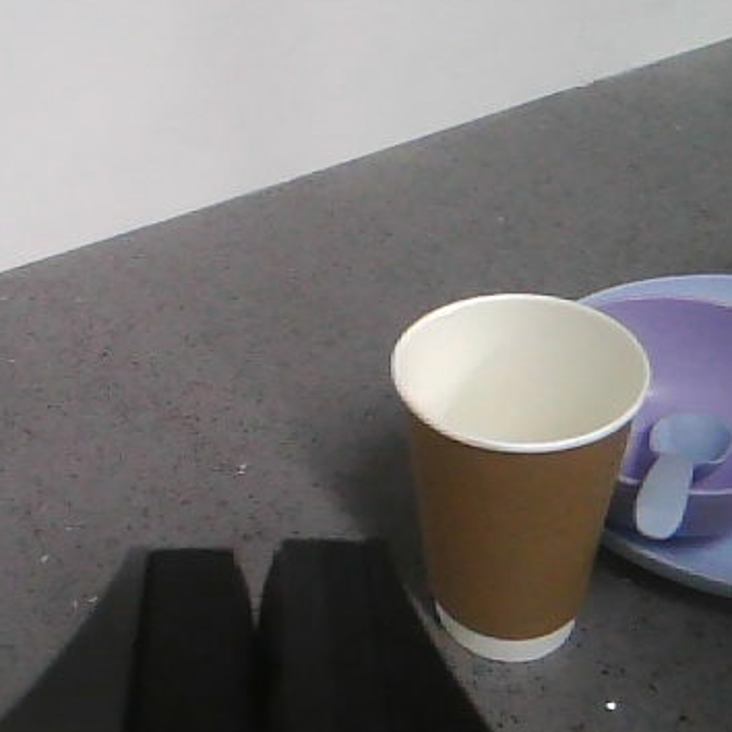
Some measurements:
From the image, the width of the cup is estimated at seven centimetres.
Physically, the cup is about fourteen centimetres in length.
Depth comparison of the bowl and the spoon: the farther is the bowl.
